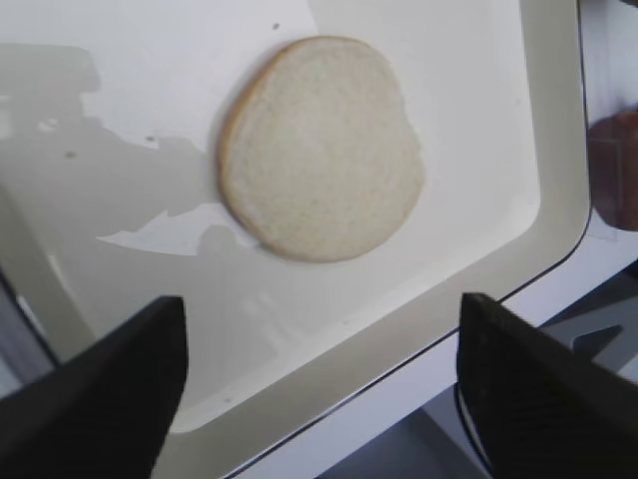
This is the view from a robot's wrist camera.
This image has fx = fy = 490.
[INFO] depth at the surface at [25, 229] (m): 0.16
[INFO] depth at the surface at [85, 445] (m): 0.07
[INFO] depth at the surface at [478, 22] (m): 0.23
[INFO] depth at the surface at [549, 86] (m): 0.24
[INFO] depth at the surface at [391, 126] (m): 0.21
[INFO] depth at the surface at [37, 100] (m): 0.15
